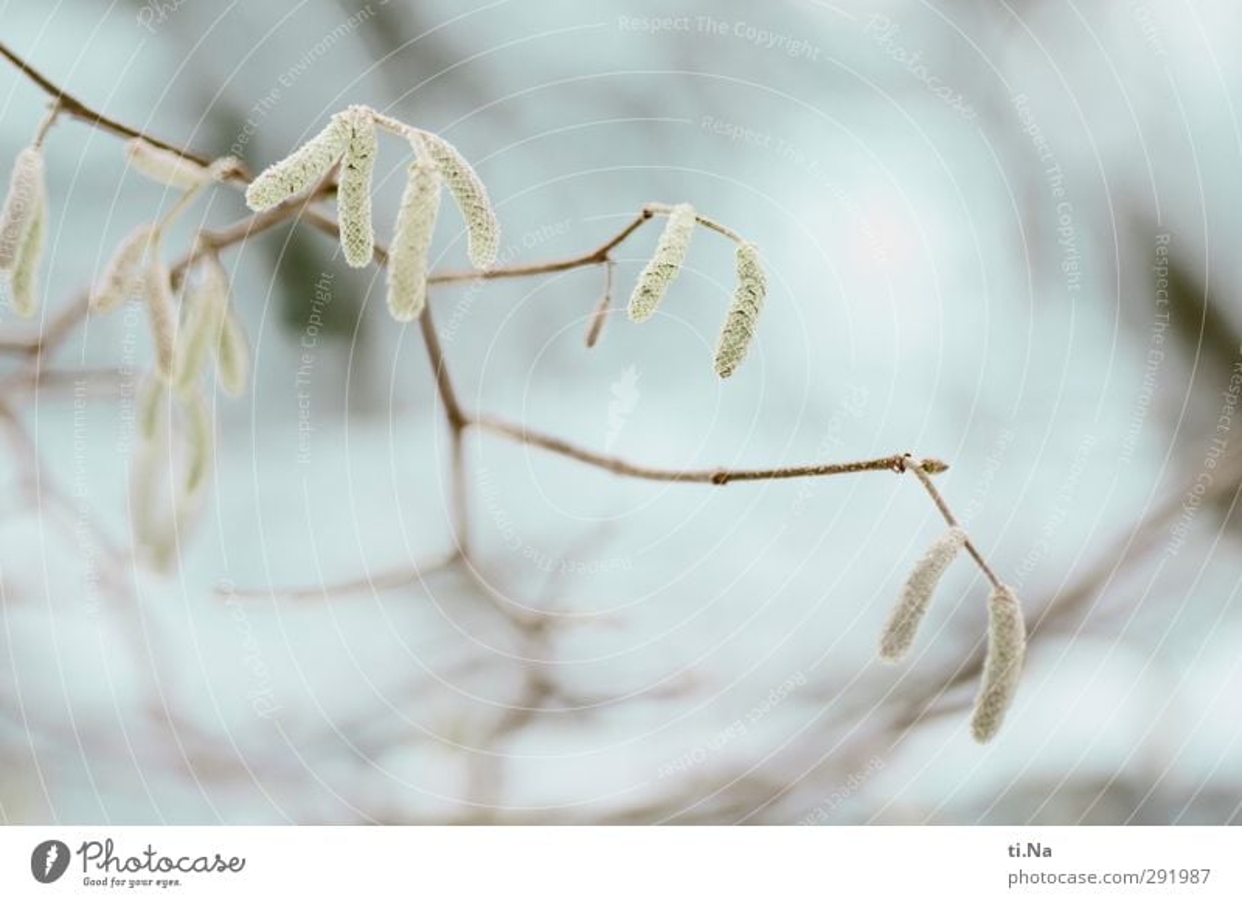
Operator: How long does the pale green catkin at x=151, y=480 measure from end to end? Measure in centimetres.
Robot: Around 3.2 centimetres, longest side.
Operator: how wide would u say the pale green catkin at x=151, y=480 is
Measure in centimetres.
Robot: 0.6 centimetres wide.
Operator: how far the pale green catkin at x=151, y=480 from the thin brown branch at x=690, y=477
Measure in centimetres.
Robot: About 9.5 centimetres, straight-line.
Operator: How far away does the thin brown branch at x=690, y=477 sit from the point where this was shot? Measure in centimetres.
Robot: I'd say 33.9 centimetres.
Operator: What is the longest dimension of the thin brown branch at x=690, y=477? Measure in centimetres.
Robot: That's around 8.7 centimetres.
